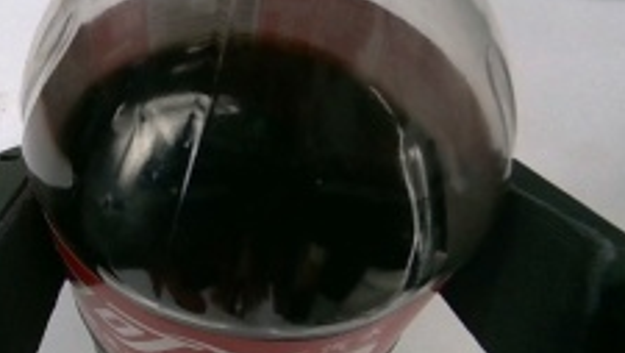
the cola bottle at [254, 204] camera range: 3 inches.
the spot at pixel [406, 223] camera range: 3 inches.
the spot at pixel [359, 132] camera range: 3 inches.
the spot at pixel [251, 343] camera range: 3 inches.
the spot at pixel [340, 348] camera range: 3 inches.
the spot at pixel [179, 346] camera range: 3 inches.
